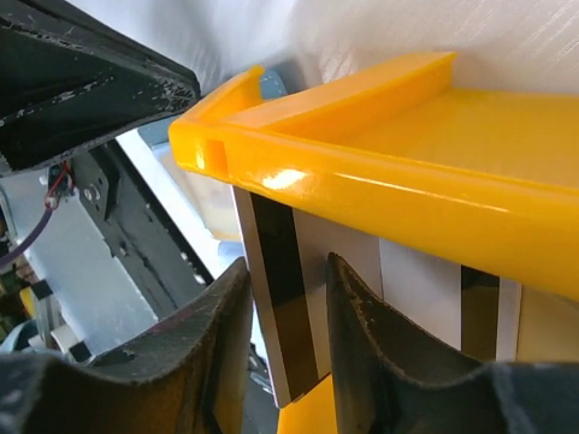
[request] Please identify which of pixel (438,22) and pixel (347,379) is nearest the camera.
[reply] pixel (347,379)
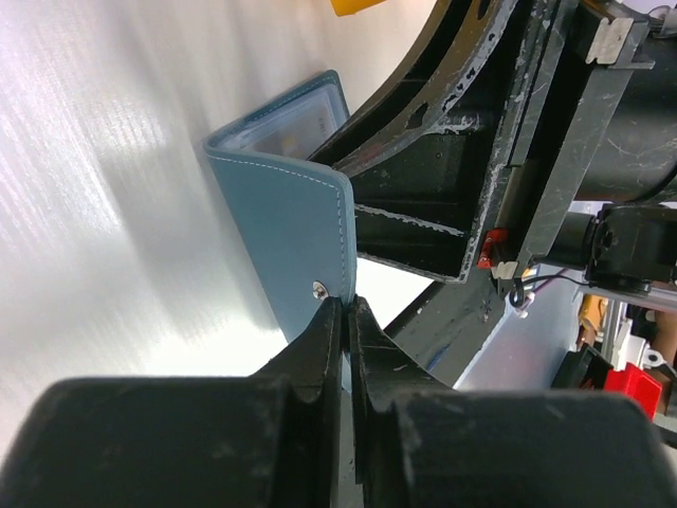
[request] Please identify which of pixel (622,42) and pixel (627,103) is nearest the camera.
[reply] pixel (622,42)
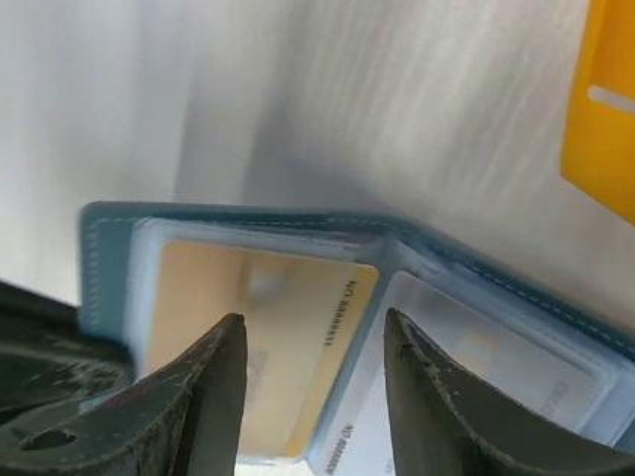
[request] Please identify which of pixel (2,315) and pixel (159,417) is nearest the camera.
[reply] pixel (159,417)
